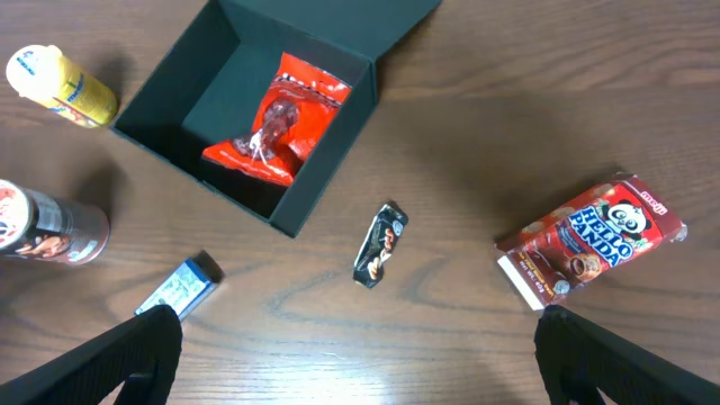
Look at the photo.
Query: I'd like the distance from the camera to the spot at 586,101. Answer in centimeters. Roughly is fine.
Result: 40 cm from the camera.
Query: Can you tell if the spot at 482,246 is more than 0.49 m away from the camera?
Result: No.
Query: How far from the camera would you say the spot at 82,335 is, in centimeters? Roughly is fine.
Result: Maybe 38 cm.
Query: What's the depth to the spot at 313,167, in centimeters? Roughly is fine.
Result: I'd say 34 cm.
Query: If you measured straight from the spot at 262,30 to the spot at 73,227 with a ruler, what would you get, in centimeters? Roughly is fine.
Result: About 28 cm.
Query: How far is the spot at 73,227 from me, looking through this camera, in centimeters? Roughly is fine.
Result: I'd say 36 cm.
